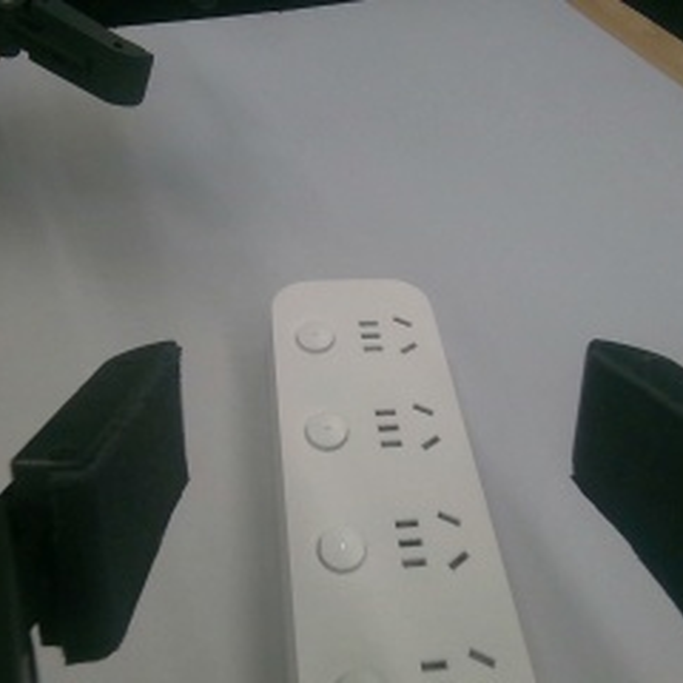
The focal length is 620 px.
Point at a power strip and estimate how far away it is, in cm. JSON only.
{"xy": [402, 607], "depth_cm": 18.4}
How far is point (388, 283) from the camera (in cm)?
26.7
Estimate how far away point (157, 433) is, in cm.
8.6
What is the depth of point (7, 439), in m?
0.243
